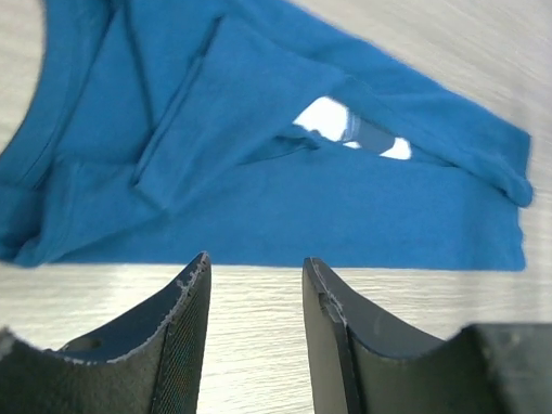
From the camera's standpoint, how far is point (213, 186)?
32.1 centimetres

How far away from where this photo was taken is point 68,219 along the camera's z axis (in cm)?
25.4

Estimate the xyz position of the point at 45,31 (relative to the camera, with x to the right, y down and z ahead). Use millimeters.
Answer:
(-143, -109, 261)

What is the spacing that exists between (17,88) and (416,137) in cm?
38.4

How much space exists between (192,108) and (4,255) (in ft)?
0.508

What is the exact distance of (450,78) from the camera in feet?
1.729

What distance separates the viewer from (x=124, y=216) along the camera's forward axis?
0.907ft

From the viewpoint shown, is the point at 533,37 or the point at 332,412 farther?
the point at 533,37

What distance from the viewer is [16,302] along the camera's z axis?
0.794ft

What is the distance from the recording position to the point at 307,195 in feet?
1.234

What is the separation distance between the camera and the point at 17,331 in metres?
0.241

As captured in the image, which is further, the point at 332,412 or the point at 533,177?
the point at 533,177

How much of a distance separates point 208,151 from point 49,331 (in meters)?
0.159

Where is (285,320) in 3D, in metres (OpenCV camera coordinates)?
(0.008, 0.095, 0.355)

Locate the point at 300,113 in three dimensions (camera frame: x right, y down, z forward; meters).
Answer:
(0.022, -0.083, 0.377)

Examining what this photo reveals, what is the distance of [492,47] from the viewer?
0.598 metres

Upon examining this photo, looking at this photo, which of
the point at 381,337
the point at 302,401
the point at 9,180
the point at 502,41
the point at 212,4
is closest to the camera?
the point at 381,337

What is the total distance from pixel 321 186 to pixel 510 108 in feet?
1.289

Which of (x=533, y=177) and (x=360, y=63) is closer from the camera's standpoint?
(x=360, y=63)

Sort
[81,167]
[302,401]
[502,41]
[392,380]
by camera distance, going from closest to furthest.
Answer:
[392,380] → [81,167] → [302,401] → [502,41]

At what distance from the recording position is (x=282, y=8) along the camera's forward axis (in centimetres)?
37.3

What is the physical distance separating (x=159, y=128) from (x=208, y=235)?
85mm
